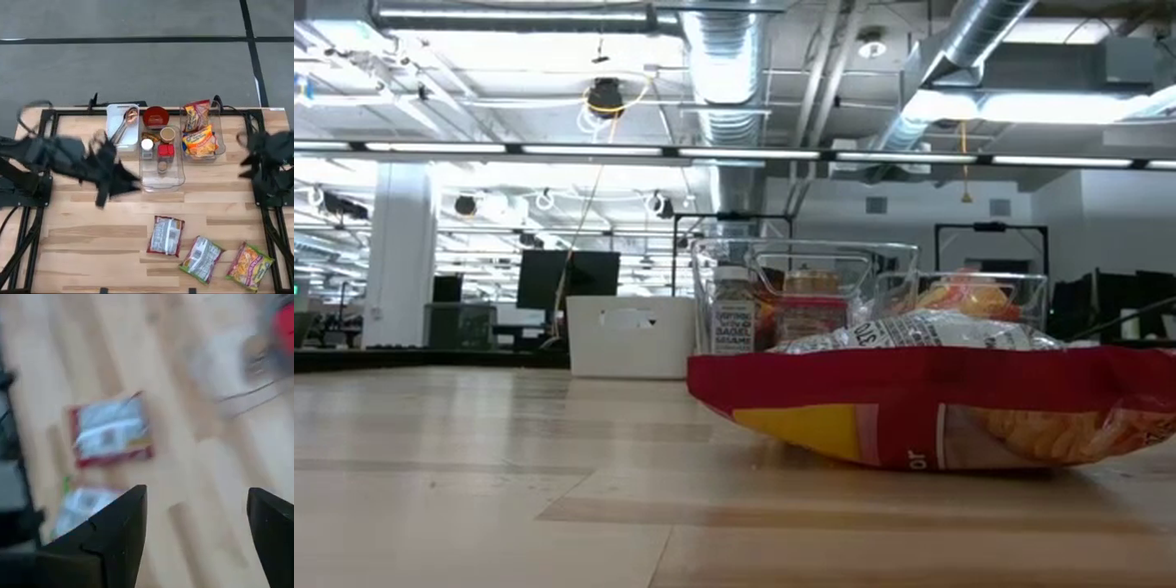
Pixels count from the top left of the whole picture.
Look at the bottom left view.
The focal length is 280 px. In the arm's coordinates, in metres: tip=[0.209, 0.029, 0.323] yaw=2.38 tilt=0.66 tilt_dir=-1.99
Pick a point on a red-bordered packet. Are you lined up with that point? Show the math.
Red-bordered packet: at (109, 431)
Going straight down, the gripper lands at: (234, 517)
Error right in the image ≈ -0.193 m
Error up in the image ≈ 0.135 m
Image right, in the arm's axes = (cos(yaw), sin(yaw)) = (cos(2.38), sin(2.38)) = (-0.724, 0.690)
Image up, in the arm's axes = (-sin(yaw), cos(yaw)) = (-0.690, -0.724)
Move = error right · image right + error up · image up = -0.193 · (-0.724, 0.690) + 0.135 · (-0.690, -0.724) = (0.047, -0.231) m
Target = tip + move = (0.209, 0.029) + (0.047, -0.231) = (0.256, -0.202) m
Distance to move = √(0.047² + (-0.231)²) = 0.236 m
Lined up (within 0.02 m)? 0.236 ≥ 0.02, so no
